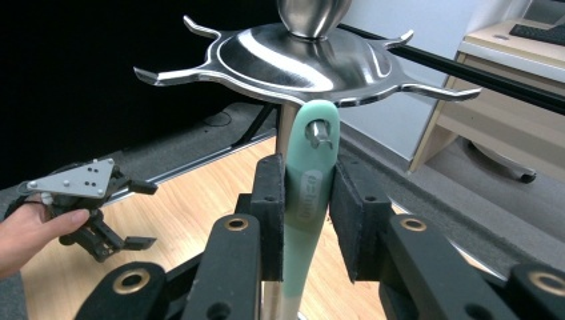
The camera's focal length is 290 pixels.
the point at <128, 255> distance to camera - 47 centimeters.
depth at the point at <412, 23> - 129 centimeters.
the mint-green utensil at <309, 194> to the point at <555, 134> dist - 142 centimeters.
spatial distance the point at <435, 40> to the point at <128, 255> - 137 centimeters.
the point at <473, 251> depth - 123 centimeters.
